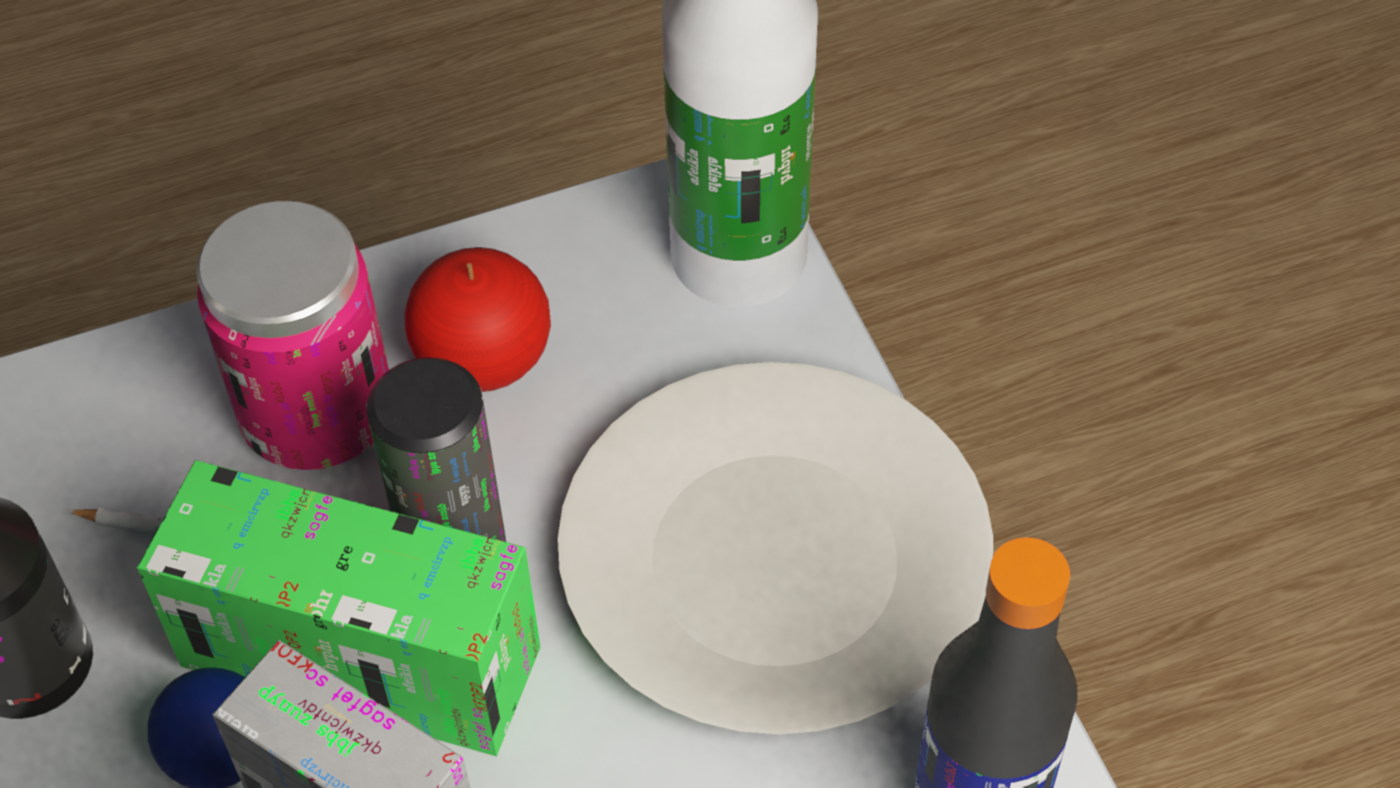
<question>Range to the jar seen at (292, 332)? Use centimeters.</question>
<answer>I'd estimate 102.2 centimeters.</answer>
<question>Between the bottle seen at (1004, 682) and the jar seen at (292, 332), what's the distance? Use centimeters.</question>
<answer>Roughly 38.7 centimeters in a straight line.</answer>
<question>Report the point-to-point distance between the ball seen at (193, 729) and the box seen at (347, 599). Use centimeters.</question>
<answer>About 9.4 centimeters, straight-line.</answer>
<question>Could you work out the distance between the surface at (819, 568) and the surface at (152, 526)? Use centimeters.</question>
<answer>Looks like 33.8 centimeters.</answer>
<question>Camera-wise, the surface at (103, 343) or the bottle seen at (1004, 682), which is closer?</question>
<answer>The bottle seen at (1004, 682), by the look of it.</answer>
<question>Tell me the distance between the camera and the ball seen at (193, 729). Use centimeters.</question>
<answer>I'd estimate 97.1 centimeters.</answer>
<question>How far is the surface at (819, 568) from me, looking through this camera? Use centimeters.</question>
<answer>Close to 107.4 centimeters.</answer>
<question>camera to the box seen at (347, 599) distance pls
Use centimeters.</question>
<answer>96.1 centimeters from the camera.</answer>
